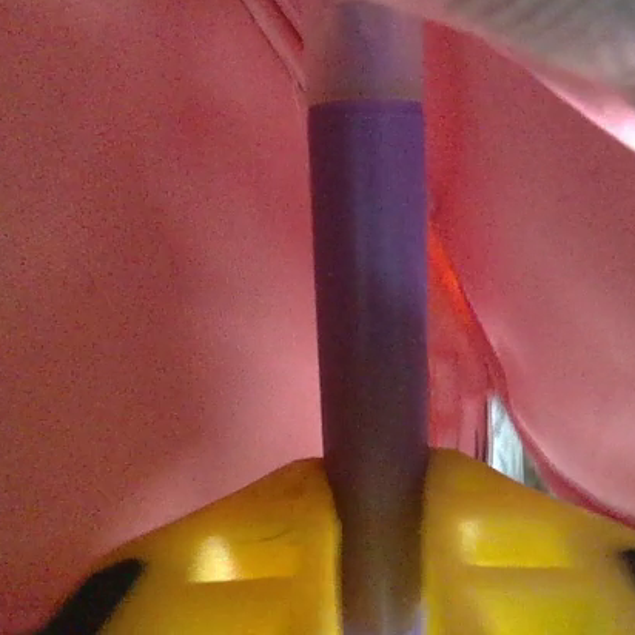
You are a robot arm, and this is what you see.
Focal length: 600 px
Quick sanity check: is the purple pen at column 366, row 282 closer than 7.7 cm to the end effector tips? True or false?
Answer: true
